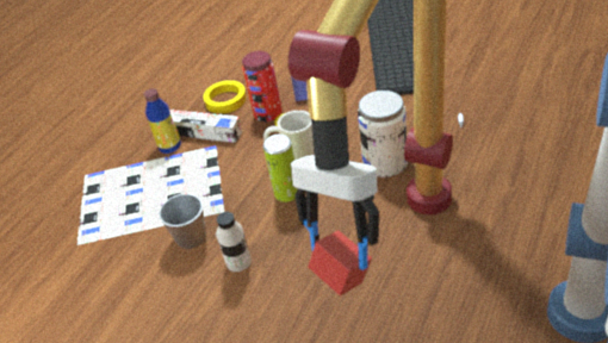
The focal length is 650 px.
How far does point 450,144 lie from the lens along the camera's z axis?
1132 millimetres

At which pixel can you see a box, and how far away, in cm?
(206, 125), 142.7 cm

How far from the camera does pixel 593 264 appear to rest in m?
0.889

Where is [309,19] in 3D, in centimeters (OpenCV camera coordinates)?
(1.4, -41.6, 178.5)

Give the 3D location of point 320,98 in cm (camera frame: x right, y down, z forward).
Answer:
(1.9, -8.7, 77.9)

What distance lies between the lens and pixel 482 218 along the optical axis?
117.9 cm

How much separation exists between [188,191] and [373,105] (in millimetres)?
420

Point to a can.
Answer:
(280, 167)

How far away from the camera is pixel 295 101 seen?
151.6 cm

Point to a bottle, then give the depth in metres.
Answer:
[161,123], 1.384 metres

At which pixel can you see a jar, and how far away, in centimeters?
(261, 86), 140.2 centimeters

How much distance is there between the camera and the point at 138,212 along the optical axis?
1.311 meters

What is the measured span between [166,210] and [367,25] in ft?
2.571

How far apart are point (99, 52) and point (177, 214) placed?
0.794 m

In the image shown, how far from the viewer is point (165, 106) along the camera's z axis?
137.9 centimetres

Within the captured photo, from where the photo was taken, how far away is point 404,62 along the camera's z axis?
1.540m

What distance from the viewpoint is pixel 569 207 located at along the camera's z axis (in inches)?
46.10
